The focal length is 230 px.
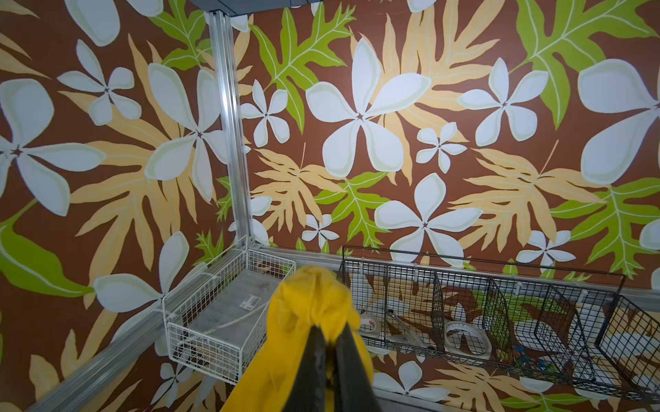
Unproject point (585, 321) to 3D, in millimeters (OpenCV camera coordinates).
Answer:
(542, 232, 485)

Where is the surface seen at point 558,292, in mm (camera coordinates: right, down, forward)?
(479, 174, 481)

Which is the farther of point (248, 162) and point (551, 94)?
point (248, 162)

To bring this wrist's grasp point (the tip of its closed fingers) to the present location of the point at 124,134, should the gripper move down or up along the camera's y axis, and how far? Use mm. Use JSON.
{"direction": "up", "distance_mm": 149}

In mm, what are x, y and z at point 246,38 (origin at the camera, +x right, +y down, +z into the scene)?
(-187, -350, 523)

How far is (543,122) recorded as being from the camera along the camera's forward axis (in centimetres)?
43.1

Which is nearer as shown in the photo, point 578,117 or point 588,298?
point 578,117

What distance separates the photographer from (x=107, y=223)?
334 mm

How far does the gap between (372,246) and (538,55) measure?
46.9cm

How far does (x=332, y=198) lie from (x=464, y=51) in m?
0.381

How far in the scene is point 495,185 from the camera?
1.582 feet

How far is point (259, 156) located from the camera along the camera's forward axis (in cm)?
59.6

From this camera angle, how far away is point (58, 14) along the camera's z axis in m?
0.274

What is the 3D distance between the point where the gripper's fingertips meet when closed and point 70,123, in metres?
0.404

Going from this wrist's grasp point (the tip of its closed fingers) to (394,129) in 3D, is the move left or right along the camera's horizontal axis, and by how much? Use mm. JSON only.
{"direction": "right", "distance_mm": 141}

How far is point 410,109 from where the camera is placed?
479 mm

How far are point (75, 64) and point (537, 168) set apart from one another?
29.79 inches

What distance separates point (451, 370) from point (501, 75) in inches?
27.04

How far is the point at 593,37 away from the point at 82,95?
77.0 cm

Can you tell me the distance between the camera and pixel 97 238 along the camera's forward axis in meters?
0.324

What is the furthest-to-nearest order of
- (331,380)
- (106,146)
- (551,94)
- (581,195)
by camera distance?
1. (581,195)
2. (551,94)
3. (106,146)
4. (331,380)

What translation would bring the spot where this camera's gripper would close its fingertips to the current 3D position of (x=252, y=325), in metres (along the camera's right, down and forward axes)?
(-0.152, 0.177, 0.366)

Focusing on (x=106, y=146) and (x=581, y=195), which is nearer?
(x=106, y=146)

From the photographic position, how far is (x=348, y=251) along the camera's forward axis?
614 mm

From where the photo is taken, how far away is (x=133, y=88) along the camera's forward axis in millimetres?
358

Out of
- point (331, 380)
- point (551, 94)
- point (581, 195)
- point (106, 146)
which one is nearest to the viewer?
point (331, 380)

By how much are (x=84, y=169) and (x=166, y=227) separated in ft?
0.496
